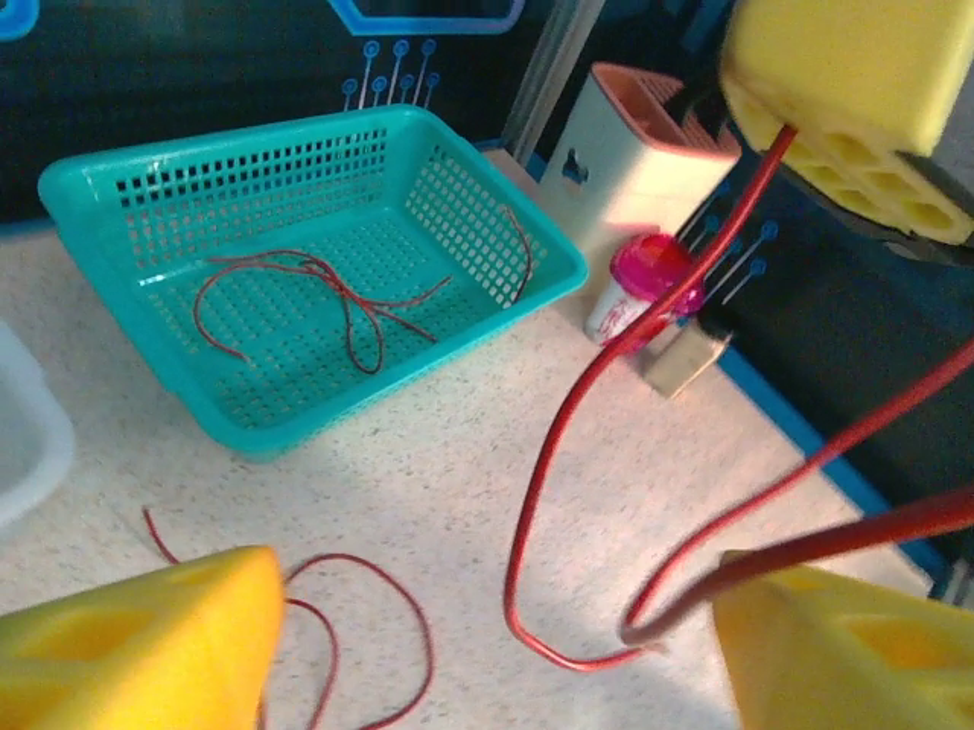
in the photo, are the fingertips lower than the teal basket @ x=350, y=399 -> yes
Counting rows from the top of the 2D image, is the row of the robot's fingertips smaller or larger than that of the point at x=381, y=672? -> smaller
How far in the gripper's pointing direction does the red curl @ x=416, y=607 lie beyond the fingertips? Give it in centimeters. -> 21.7 cm
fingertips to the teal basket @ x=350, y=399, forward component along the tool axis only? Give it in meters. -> 0.247 m
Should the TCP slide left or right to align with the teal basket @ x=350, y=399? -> left
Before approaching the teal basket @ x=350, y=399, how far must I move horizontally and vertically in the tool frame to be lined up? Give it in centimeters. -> left: 9.0 cm and down: 11.2 cm
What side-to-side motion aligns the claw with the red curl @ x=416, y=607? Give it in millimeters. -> left: 54 mm
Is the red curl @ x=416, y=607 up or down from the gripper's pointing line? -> down
